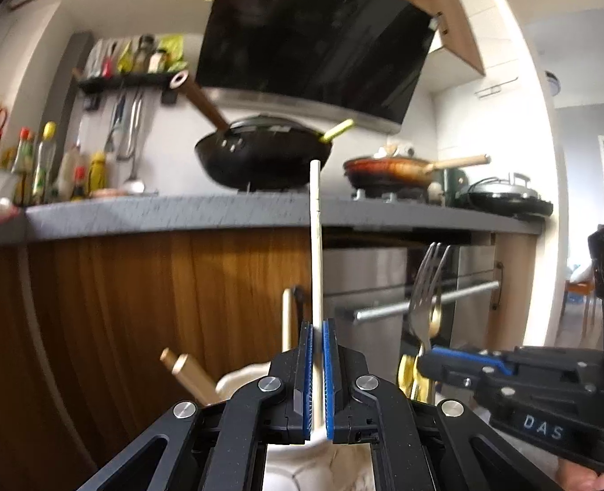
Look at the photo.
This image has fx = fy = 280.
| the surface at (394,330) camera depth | 20.2 in. |
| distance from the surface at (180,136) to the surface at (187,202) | 26.1 in. |
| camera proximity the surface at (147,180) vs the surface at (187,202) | The surface at (187,202). |
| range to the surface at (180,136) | 32.9 in. |
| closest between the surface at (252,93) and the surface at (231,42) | The surface at (231,42). |
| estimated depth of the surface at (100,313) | 12.0 in. |
